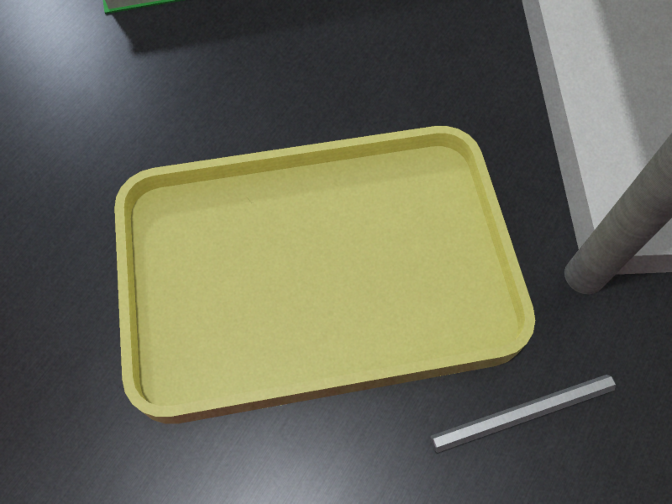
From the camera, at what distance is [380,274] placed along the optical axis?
0.24 meters

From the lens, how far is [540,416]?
215 millimetres

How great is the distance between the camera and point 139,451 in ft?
0.70

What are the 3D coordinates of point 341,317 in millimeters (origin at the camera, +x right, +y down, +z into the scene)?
(2, 23, 229)

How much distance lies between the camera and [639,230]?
0.630 feet

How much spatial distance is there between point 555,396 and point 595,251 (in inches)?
1.95

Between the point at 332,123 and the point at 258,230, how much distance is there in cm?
5.8

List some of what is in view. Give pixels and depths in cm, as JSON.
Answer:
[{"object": "tray", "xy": [313, 274], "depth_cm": 23.6}]

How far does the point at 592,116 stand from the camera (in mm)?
251

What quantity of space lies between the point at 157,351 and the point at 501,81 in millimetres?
179

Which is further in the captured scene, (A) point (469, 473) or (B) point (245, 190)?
(B) point (245, 190)

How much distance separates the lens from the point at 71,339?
0.23 metres

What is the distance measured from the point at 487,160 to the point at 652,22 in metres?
0.09

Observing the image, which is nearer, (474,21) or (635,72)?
(635,72)

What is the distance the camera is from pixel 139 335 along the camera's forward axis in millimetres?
226

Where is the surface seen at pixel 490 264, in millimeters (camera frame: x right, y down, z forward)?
(56, 4, 238)

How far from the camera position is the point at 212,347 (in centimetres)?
22.4
